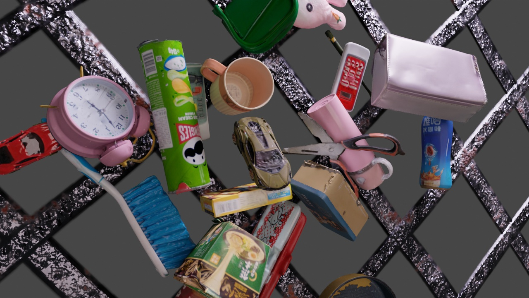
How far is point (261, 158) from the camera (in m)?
0.632
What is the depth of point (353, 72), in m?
0.756
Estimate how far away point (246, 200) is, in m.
0.634
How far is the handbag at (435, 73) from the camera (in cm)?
76.7
